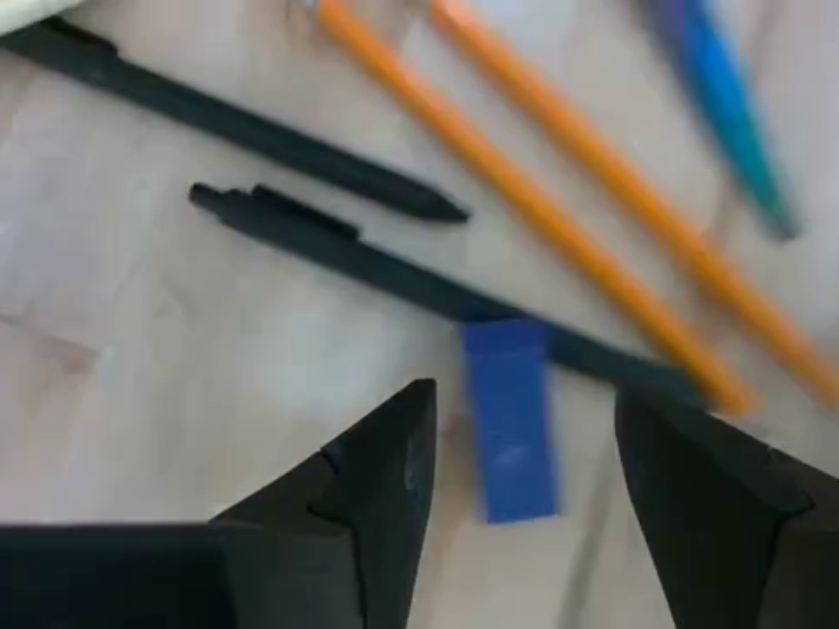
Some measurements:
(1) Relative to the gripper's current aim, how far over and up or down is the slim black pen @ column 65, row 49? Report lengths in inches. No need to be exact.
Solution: left: 5 in and up: 3 in
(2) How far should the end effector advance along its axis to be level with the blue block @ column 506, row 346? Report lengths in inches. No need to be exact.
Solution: approximately 1 in
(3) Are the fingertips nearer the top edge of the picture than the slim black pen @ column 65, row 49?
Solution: no
